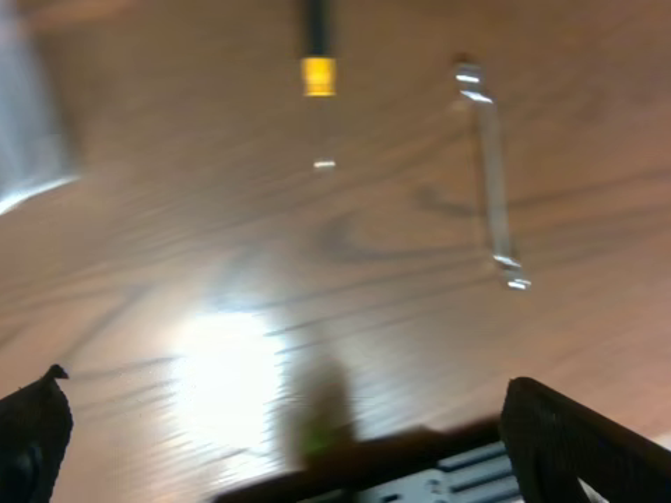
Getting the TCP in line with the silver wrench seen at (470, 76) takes 127 mm right and 51 mm up.
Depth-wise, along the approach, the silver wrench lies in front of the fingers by 256 mm.
